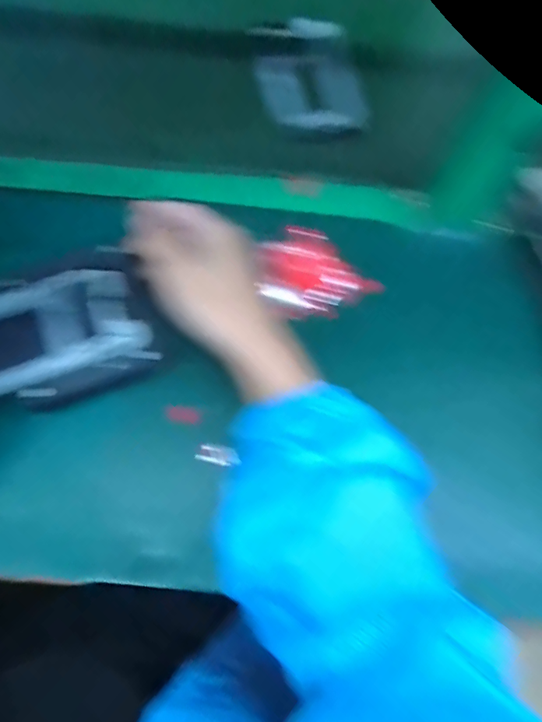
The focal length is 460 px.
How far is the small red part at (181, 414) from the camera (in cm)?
33.7
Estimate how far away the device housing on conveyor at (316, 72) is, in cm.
46.5
